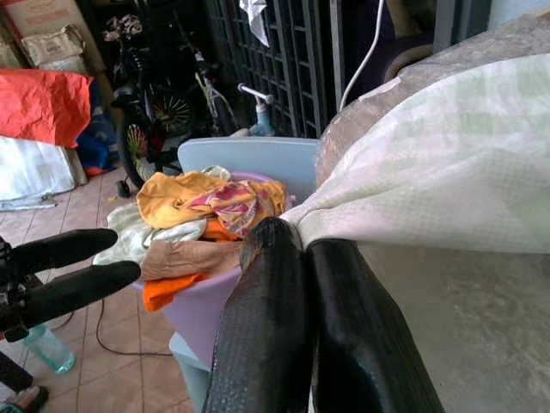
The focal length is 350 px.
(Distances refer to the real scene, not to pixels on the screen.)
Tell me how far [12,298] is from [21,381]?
117.7 centimetres

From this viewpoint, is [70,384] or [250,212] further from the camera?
[70,384]

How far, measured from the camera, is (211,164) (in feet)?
2.657

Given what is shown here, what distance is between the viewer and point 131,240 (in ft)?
1.947

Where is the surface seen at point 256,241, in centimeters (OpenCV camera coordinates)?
(-0.4, 0.9, 7.7)

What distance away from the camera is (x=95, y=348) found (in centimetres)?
116.5

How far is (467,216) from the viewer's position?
0.250ft

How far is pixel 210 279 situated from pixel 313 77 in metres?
1.162

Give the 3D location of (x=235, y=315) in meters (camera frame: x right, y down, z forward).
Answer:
(-0.007, 0.020, 0.061)

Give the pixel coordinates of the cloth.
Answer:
[430,163]

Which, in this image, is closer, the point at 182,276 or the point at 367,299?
the point at 367,299

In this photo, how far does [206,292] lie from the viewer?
506mm

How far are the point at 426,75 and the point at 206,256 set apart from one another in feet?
1.266

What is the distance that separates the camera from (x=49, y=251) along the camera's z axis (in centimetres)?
28.0

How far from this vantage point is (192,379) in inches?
33.22

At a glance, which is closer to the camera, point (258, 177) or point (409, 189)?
point (409, 189)

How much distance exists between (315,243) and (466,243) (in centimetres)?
3.4

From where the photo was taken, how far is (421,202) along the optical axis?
0.077m
